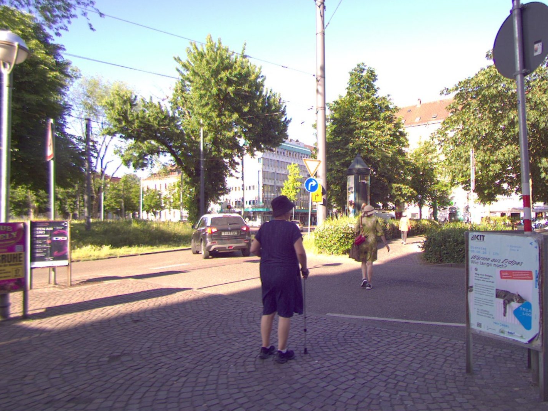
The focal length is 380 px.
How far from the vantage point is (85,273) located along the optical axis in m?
9.52

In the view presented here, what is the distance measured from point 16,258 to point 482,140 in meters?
16.0

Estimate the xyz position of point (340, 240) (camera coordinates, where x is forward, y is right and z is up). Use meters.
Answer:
(13.72, 2.46, -1.24)

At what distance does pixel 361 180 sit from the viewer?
78.4 feet

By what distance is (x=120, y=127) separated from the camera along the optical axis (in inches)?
1439

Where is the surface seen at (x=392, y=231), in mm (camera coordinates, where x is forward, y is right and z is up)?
(23971, 7692, -1639)

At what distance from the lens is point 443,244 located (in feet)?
37.1

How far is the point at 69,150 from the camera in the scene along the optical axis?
93.8 feet

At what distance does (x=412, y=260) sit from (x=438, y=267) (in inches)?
67.6

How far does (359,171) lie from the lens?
2392cm

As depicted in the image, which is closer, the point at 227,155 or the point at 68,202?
the point at 227,155

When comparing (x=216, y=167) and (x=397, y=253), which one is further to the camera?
(x=216, y=167)

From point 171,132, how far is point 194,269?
31.2m

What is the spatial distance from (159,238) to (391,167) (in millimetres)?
16862

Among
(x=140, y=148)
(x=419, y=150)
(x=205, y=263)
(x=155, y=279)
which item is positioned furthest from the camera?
(x=419, y=150)

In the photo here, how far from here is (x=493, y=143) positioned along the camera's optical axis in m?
15.4

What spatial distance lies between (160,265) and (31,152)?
1935cm

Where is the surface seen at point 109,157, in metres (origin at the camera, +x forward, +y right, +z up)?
(62.78, -25.66, 7.23)

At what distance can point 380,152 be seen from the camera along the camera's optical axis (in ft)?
84.1

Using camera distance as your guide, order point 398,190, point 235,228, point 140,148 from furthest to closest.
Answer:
point 140,148, point 398,190, point 235,228

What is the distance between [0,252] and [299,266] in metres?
4.06

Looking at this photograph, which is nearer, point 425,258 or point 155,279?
point 155,279

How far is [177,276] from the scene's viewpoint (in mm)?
8933
